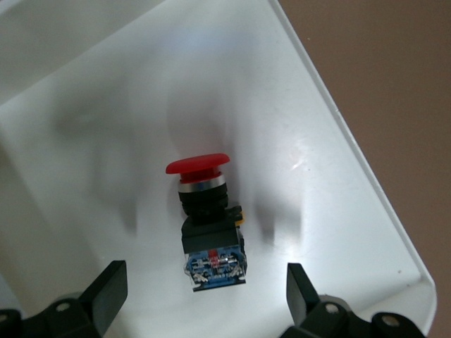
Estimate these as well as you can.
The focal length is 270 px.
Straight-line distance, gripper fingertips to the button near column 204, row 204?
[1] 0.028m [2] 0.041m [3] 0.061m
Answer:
[2]
